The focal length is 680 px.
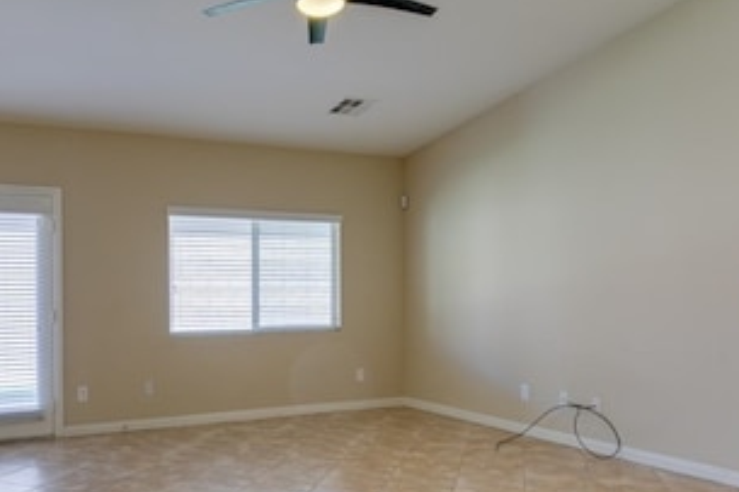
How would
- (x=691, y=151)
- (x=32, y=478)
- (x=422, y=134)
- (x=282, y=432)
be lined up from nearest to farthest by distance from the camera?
(x=32, y=478) → (x=691, y=151) → (x=282, y=432) → (x=422, y=134)

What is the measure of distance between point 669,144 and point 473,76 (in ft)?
5.15

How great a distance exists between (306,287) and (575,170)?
2785 millimetres

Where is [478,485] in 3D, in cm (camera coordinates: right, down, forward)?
(68, 157, 458)

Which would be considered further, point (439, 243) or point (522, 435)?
point (439, 243)

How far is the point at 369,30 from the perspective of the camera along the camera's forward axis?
486 cm

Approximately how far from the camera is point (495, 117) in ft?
21.6

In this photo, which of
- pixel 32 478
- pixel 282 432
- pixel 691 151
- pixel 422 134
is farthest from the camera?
pixel 422 134

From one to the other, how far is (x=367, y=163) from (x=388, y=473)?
365 centimetres

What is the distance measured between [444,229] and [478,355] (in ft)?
4.32

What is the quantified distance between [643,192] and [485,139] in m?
1.70

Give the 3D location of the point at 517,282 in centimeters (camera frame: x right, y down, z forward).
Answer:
(125, 33, 629)

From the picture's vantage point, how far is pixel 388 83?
5.79 meters

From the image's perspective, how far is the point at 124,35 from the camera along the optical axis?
4371 millimetres

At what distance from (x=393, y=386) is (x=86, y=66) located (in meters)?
4.60

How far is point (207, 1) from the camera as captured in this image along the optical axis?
13.6ft

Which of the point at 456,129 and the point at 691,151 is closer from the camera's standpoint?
the point at 691,151

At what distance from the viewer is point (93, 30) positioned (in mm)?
4246

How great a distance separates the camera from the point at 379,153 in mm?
7489

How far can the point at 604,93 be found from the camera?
5.65 meters

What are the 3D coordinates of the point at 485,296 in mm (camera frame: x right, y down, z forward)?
(1033, 481, 6588)

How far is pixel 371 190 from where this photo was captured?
24.6ft

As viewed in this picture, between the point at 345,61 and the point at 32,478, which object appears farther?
the point at 345,61
